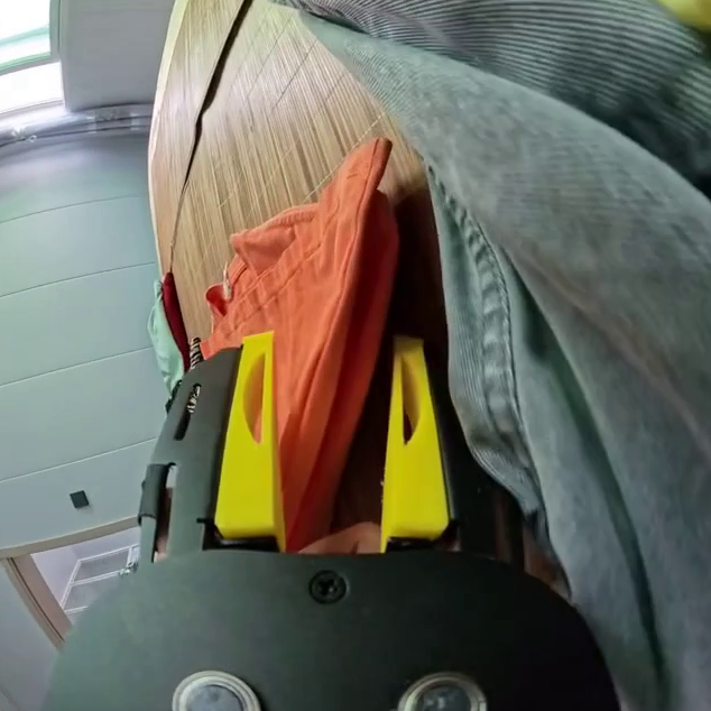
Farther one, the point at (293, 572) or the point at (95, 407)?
The point at (95, 407)
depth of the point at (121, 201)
5.1 ft
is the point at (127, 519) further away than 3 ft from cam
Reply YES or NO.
YES
